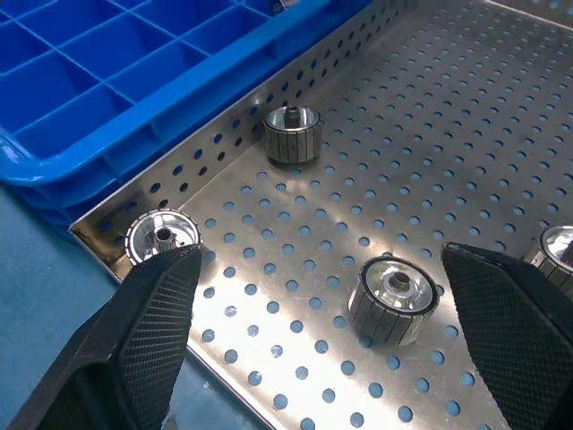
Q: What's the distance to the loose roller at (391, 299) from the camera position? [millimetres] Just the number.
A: 164
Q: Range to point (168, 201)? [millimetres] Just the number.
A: 212
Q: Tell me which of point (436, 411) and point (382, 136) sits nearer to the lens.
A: point (436, 411)
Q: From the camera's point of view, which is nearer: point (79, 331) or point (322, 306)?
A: point (79, 331)
